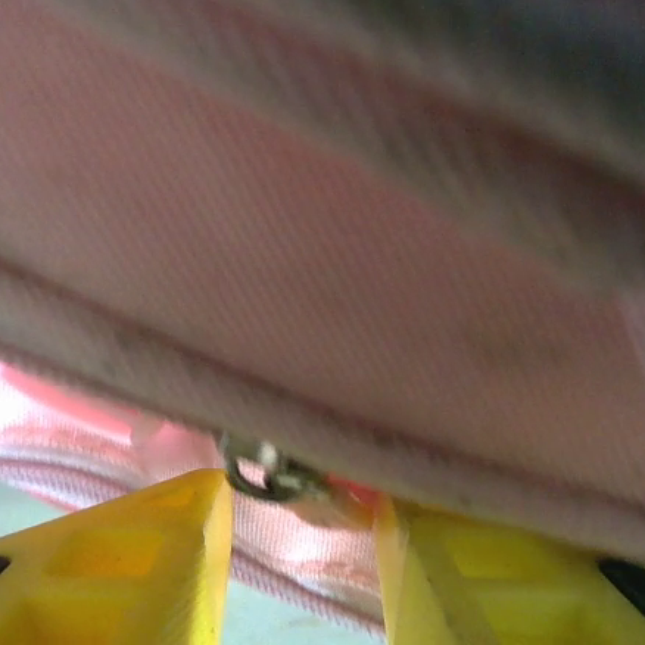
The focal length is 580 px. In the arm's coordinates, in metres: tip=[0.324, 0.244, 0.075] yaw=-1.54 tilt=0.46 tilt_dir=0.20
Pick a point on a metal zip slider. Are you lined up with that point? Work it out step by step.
Metal zip slider: pixel (282, 479)
Where the gripper would land: (305, 498)
Gap right in the image ≈ -0.003 m
Gap up in the image ≈ 0.006 m
Image right, in the arm's axes = (cos(yaw), sin(yaw)) = (cos(-1.54), sin(-1.54)) = (0.031, -1.000)
Image up, in the arm's axes = (-sin(yaw), cos(yaw)) = (1.000, 0.031)
Move = gap right · image right + gap up · image up = -0.003 · (0.031, -1.000) + 0.006 · (1.000, 0.031) = (0.006, 0.003) m
Target = tip + move = (0.324, 0.244) + (0.006, 0.003) = (0.330, 0.247) m
Length of the move = √(0.006² + 0.003²) = 0.007 m
Lined up (within 0.02 m)? 0.007 < 0.02, so yes
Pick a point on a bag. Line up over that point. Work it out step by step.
Bag: pixel (396, 211)
Where the gripper would land: (305, 498)
Gap right in the image ≈ 0.011 m
Gap up in the image ≈ 0.043 m
Image right, in the arm's axes = (cos(yaw), sin(yaw)) = (cos(-1.54), sin(-1.54)) = (0.031, -1.000)
Image up, in the arm's axes = (-sin(yaw), cos(yaw)) = (1.000, 0.031)
Move = gap right · image right + gap up · image up = 0.011 · (0.031, -1.000) + 0.043 · (1.000, 0.031) = (0.043, -0.010) m
Target = tip + move = (0.324, 0.244) + (0.043, -0.010) = (0.367, 0.234) m
Length of the move = √(0.043² + (-0.010)²) = 0.044 m
Lined up already (within 0.02 m)? 0.044 ≥ 0.02, so no
